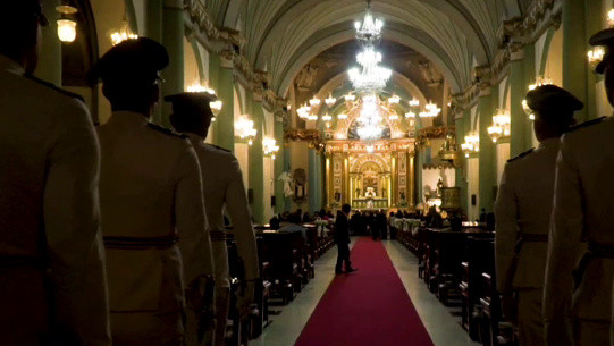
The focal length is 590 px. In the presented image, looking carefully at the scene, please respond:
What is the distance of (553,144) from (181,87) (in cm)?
862

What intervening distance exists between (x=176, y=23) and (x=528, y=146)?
889 cm

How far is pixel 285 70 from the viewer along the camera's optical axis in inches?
1094

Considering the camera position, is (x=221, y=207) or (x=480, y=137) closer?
(x=221, y=207)

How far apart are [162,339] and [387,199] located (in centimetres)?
3621

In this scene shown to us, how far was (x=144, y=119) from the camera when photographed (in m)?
2.69

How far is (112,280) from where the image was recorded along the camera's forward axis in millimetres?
2477

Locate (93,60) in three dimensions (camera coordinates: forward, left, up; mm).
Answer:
(10945, 3915, 2059)

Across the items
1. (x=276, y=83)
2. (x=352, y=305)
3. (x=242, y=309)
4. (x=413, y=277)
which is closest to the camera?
(x=242, y=309)

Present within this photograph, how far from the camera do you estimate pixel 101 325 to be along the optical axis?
60.0 inches

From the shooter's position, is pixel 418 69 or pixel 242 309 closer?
pixel 242 309

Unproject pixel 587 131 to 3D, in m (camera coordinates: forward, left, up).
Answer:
(2.37, -1.14, 0.17)

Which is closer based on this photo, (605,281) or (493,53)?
(605,281)

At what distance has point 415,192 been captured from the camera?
37.1 meters

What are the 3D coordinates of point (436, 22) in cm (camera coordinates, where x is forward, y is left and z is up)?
(2560, -561, 654)

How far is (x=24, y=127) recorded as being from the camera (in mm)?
1490

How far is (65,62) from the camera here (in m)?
12.0

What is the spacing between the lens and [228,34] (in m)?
16.0

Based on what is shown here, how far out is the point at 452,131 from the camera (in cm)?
3120

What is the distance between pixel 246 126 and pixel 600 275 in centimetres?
1548

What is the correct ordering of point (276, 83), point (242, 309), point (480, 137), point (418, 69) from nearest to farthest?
point (242, 309), point (480, 137), point (276, 83), point (418, 69)

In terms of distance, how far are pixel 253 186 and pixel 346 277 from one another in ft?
28.5

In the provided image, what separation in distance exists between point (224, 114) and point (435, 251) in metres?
7.90
